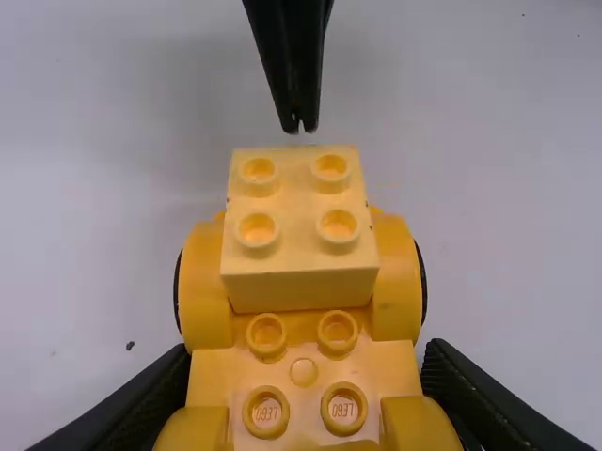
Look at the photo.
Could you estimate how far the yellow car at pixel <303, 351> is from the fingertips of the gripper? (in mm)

15 mm

